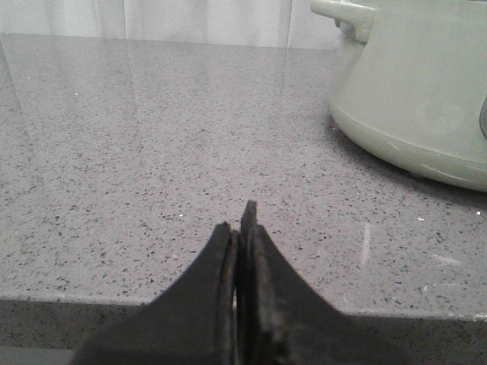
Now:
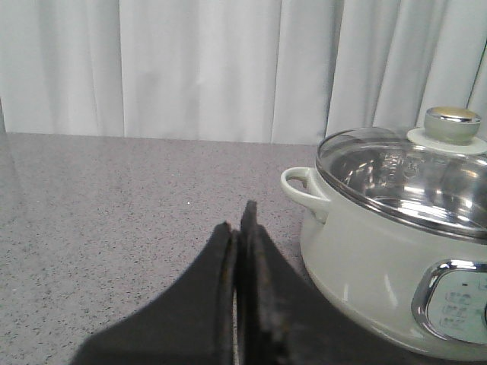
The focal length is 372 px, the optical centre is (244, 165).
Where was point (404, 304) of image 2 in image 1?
[470, 117]
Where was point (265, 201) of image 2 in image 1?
[284, 85]
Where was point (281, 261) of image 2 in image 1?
on the gripper
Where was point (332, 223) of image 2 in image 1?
[377, 39]
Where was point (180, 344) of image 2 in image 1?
on the gripper
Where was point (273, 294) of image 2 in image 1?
on the gripper
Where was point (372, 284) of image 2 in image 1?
[427, 103]
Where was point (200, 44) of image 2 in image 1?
out of view
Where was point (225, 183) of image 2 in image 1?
[238, 73]
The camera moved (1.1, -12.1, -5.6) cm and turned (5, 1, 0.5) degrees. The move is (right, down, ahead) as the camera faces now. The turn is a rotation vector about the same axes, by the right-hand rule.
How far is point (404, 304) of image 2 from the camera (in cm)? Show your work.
Same point in image 1: (470, 117)
Lens distortion: small
With the camera's turn undone = (470, 117) rotated by (-5, -1, -0.5) degrees = (459, 148)
Disparity in y = 148 − 304 = -156 px
Pixels from centre = 148 − 165 = -17 px
Depth = (focal length × move down − pixels from centre × move ahead) / disparity = (372 × (-12.1) − (-17) × (-5.6)) / (-156) = (-4501.2 − 95.2) / (-156) = -4596.4 / (-156) = 29.5 cm
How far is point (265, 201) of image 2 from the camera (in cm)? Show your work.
Same point in image 1: (284, 85)
Lens distortion: small
With the camera's turn undone = (284, 85) rotated by (-5, -1, -0.5) degrees = (276, 118)
Disparity in y = 118 − 201 = -83 px
Pixels from centre = 118 − 165 = -47 px
Depth = (focal length × move down − pixels from centre × move ahead) / disparity = (372 × (-12.1) − (-47) × (-5.6)) / (-83) = (-4501.2 − 263.2) / (-83) = -4764.4 / (-83) = 57.4 cm
